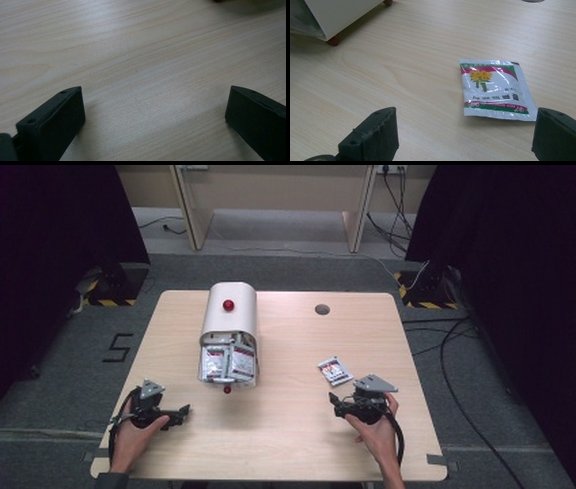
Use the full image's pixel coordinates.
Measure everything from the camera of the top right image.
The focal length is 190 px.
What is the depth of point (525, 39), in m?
0.244
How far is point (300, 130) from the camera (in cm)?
17.1
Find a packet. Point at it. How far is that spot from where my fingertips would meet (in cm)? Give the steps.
Where the fingertips would meet: pixel (462, 115), depth ≈ 11.2 cm
Packet: pixel (495, 91), depth ≈ 18.1 cm
Ahead = object depth - fingertip depth = 18.1 - 11.2 = 6.9 cm
Right of the fingertips ≈ 3.7 cm
Down from the fingertips ≈ -1.9 cm
Total distance = √(ahead² + right² + down²) = √(6.9² + 3.7² + (-1.9)²) = 8.1 cm
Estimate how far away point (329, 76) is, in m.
0.213
